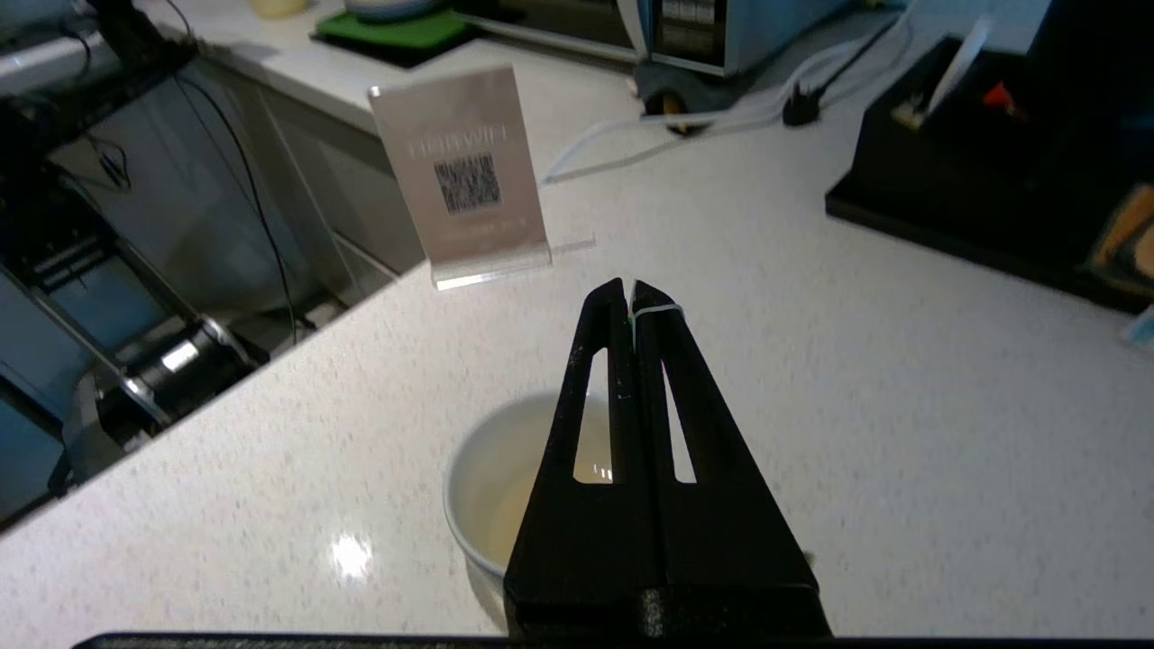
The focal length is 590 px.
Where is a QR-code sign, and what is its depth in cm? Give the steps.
Location: (466, 177)
Edge pixels: (440, 188), (496, 177)
Size in pixels = √((496 - 440)² + (188 - 177)²) = 57 px
True size ≈ 4.1 cm
Distance = focal length · true size / size in pixels = 590 · 4.1 / 57 = 42.4 cm
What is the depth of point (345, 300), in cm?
159.5
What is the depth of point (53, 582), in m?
0.32
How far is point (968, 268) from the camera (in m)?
0.42
